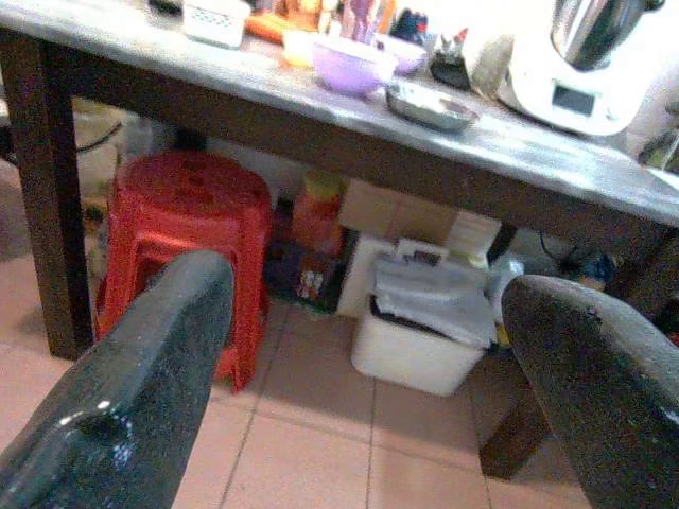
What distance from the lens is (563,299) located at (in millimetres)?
84

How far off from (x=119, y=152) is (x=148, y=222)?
20.62 inches

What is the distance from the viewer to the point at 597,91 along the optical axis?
0.916 metres

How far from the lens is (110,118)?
112.9cm

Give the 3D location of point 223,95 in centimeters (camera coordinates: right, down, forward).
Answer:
(-16.6, -21.4, 59.3)

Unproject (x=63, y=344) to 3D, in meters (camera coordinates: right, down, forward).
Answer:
(-0.621, 0.206, 0.945)

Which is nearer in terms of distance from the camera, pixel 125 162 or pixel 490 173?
pixel 490 173

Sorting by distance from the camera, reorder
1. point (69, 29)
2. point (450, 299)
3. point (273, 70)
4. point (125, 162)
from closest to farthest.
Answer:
point (69, 29), point (273, 70), point (125, 162), point (450, 299)

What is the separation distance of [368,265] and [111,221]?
0.651 metres

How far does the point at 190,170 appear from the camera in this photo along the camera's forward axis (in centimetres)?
89.8

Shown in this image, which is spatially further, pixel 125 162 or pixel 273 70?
pixel 125 162

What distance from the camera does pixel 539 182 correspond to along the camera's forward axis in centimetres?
58.7

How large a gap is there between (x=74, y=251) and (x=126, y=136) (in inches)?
16.69

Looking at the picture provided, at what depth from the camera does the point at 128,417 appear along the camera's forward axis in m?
0.056

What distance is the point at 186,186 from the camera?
0.847 meters

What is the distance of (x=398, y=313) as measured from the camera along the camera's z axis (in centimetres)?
100.9

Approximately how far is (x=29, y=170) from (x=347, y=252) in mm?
775
